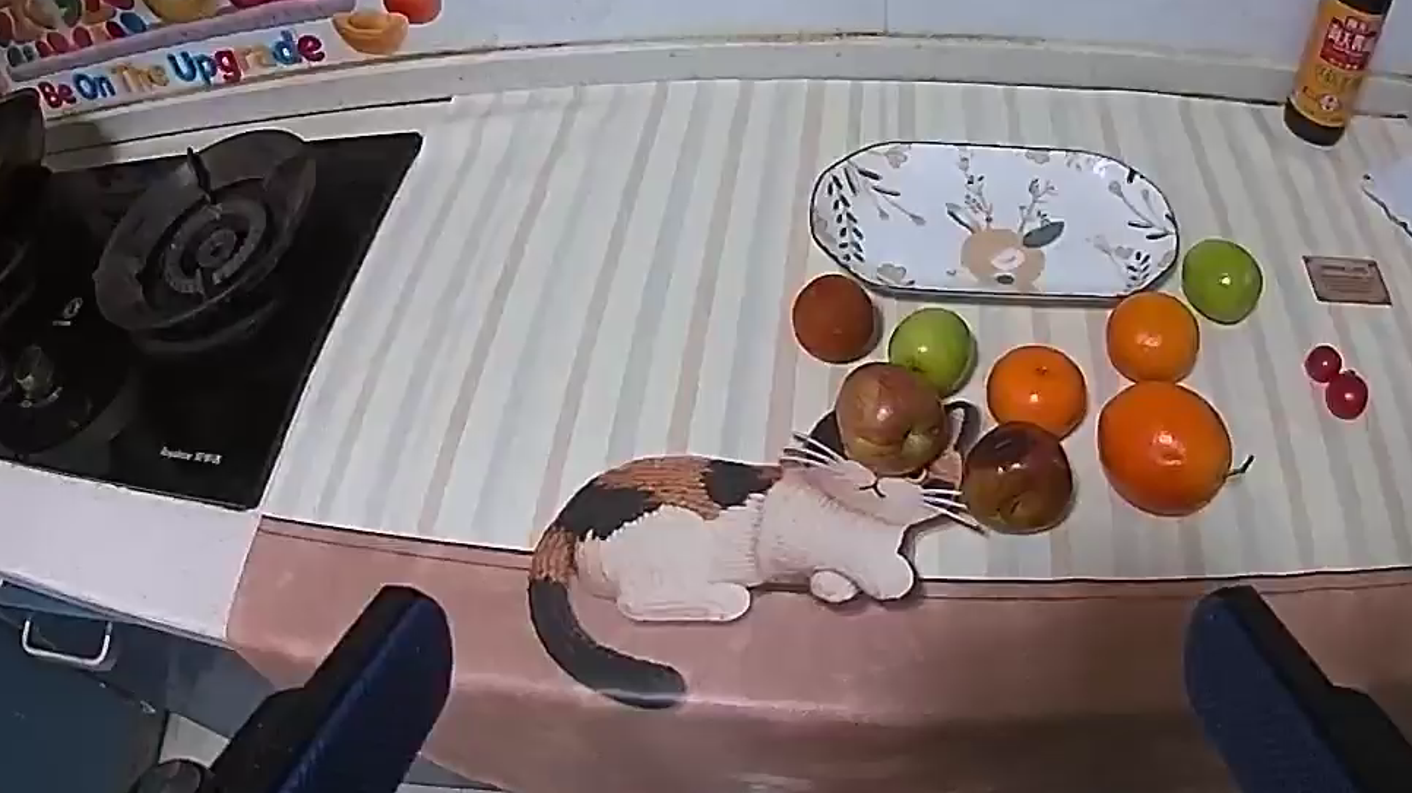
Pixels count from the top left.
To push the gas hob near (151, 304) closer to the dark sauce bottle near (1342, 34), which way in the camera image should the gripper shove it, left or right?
right
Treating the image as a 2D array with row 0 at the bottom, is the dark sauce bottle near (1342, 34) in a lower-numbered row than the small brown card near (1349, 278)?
no
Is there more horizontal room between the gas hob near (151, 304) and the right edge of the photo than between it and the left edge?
yes
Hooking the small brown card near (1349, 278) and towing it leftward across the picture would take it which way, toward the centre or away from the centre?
toward the centre
